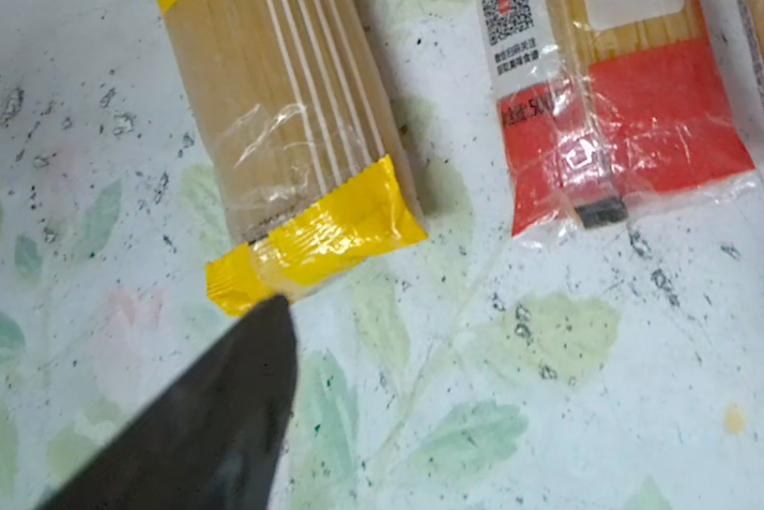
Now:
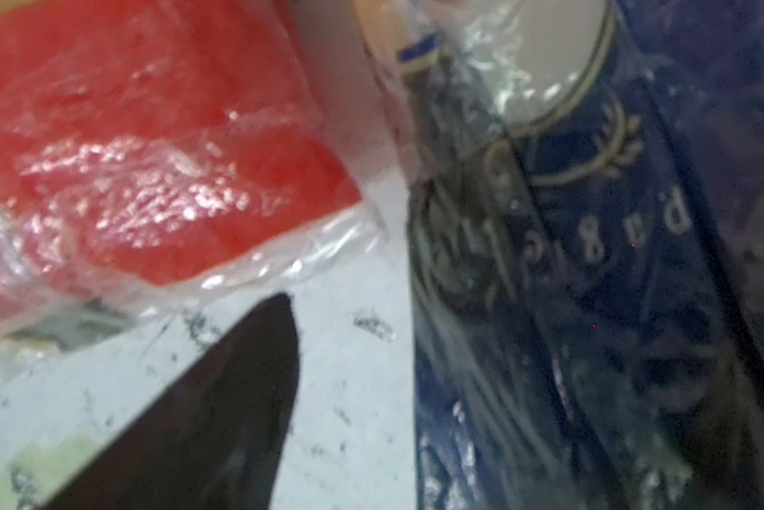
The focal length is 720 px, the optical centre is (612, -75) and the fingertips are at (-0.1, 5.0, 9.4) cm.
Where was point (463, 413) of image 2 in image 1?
out of view
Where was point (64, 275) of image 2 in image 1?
[620, 178]
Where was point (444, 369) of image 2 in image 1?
out of view
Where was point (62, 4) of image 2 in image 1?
[647, 55]
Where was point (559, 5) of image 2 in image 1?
out of view
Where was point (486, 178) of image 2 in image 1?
out of view
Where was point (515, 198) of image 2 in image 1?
out of view
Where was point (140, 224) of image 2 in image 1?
[661, 159]
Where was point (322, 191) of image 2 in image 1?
[740, 159]
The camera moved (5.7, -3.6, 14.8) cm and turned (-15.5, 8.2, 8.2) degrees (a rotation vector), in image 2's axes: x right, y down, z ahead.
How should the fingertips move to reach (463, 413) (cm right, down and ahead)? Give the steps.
Match in image 1: out of view, so can't triangulate
Depth ≈ 9.6 cm
Right of the camera ≈ -2.0 cm
Down from the camera ≈ 6.1 cm
Offset = (right, down, depth) - fingertips = (-2.0, 6.1, 9.6) - (-0.1, 5.0, 9.4) = (-1.9, 1.1, 0.2) cm
Is that point where the fingertips would close? yes
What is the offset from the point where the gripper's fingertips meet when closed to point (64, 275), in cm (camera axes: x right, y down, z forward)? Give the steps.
Match in image 1: (620, 178)
Lens distortion: small
With the camera's turn undone = (620, 178) rotated by (15.5, -8.2, -8.2) degrees = (539, -22)
Shift in x = 539 - 64 = 475 px
Pixels from centre = 539 - 612 = -73 px
Depth = (focal length * move right - pixels from centre * move ahead) / shift = (720 * 5.7 - (-73) * 14.8) / 475 = (4104 - (-1080.4)) / 475 = 5184.4 / 475 = 10.9 cm
Right of the camera ≈ -8.3 cm
Down from the camera ≈ 4.9 cm
Offset = (right, down, depth) - fingertips = (-8.3, 4.9, 10.9) - (-0.1, 5.0, 9.4) = (-8.2, -0.1, 1.5) cm
Is that point where the fingertips would close? no
